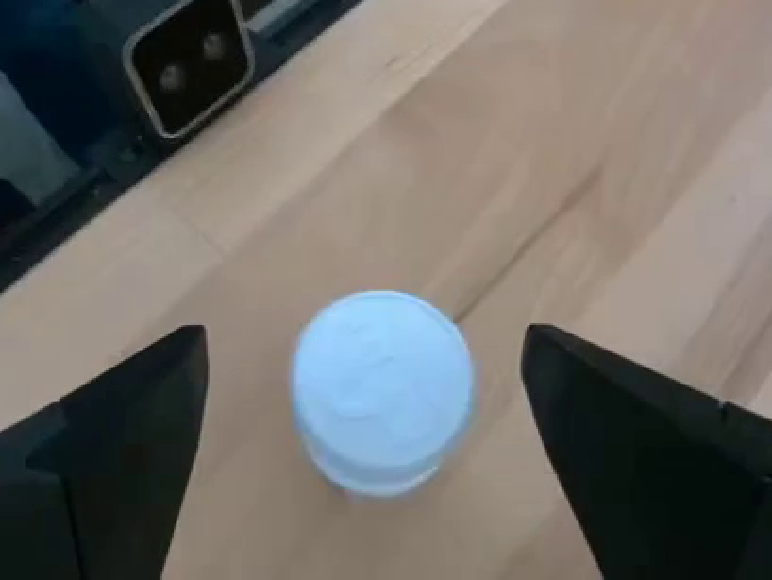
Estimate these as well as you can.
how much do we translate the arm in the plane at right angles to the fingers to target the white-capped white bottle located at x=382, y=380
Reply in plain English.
0.1 in to the right and 0.2 in down to line up with the white-capped white bottle located at x=382, y=380.
